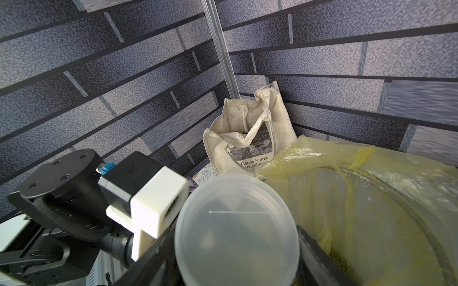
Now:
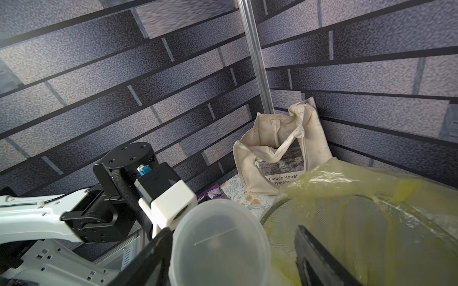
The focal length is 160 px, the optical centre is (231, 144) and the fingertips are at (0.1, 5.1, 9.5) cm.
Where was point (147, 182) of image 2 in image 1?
[118, 176]
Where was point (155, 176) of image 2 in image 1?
[128, 167]
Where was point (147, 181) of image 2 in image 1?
[118, 175]
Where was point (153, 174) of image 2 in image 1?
[125, 166]
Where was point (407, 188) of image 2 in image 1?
[363, 155]
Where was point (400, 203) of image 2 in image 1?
[356, 169]
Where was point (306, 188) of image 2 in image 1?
[280, 166]
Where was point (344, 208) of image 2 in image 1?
[312, 180]
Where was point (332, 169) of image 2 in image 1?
[302, 145]
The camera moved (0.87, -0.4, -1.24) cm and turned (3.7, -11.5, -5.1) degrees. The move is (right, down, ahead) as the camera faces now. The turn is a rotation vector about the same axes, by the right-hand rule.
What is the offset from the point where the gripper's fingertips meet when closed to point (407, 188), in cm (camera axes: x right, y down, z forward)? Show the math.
Same point in image 1: (363, 155)
Lens distortion: small
With the camera's turn undone = (363, 155) rotated by (-3.7, 11.5, 5.1) degrees = (428, 185)
Shift in x = 428 - 407 = 21 px
Pixels from centre = 428 - 231 = 197 px
Depth = (focal length · move right - pixels from centre · move ahead) / shift = (160 · 0.87 - 197 · (-1.24)) / 21 = (139.2 - (-244.28)) / 21 = 383.48 / 21 = 18.3 cm
Right of the camera ≈ 20.1 cm
Down from the camera ≈ 4.7 cm
From the fingertips = (right, down, depth) - fingertips = (20.1, 4.7, 18.3) - (0.1, 5.1, 9.5) = (20.0, -0.4, 8.8) cm
Would the fingertips close on that exact spot? no
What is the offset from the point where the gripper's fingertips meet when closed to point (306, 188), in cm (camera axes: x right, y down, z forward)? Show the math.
Same point in image 1: (280, 166)
Lens distortion: small
With the camera's turn undone = (280, 166) rotated by (-3.7, 11.5, 5.1) degrees = (316, 185)
Shift in x = 316 - 306 = 10 px
Pixels from centre = 316 - 231 = 85 px
Depth = (focal length · move right - pixels from centre · move ahead) / shift = (160 · 0.87 - 85 · (-1.24)) / 10 = (139.2 - (-105.4)) / 10 = 244.6 / 10 = 24.5 cm
Right of the camera ≈ 11.4 cm
Down from the camera ≈ 6.2 cm
From the fingertips = (right, down, depth) - fingertips = (11.4, 6.2, 24.5) - (0.1, 5.1, 9.5) = (11.3, 1.1, 15.0) cm
Would the fingertips close on that exact spot? no
